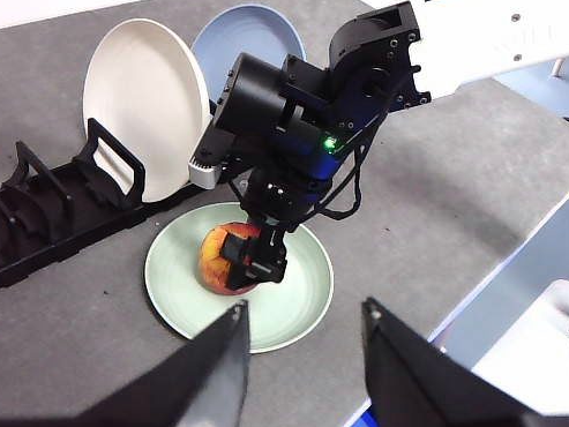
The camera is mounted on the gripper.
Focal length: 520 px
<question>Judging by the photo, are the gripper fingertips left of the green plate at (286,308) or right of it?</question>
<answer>Right.</answer>
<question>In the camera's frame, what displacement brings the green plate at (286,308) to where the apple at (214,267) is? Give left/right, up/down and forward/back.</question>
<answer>Left 2.8 inches, up 1.9 inches and back 1.7 inches.</answer>
